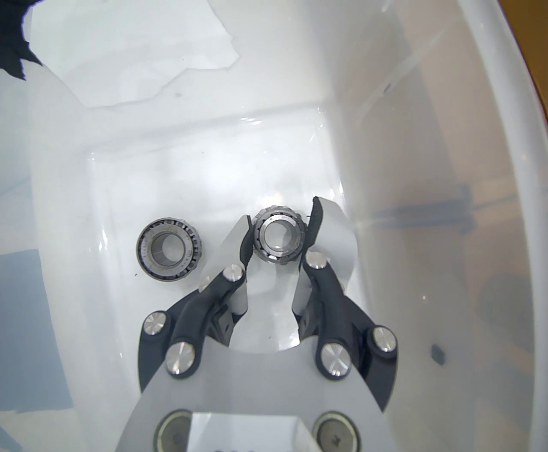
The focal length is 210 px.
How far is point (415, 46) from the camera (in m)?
0.069
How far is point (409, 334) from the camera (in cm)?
10.3
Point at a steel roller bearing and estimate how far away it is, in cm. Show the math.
Position in the image: (279, 240)
Endpoints: (274, 263), (282, 207)
Size in the image = sqrt((282 - 274)**2 + (263 - 207)**2) = 57 px
Physical size ~ 3.3 cm
Distance = focal length * physical size / size in the image = 210 * 3.3 / 57 = 12.2 cm
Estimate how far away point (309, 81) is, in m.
0.140
